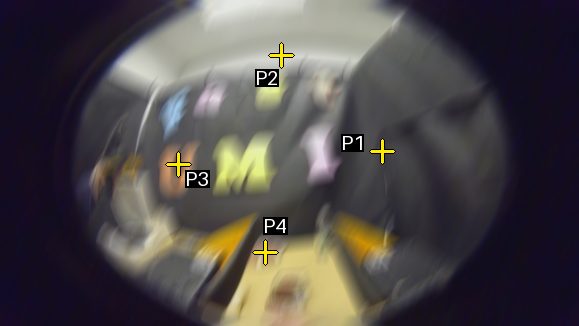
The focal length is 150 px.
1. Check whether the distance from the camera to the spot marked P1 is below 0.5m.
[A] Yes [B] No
B
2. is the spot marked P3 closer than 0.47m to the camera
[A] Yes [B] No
B
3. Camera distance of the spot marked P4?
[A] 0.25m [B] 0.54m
B
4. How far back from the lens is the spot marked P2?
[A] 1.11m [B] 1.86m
A
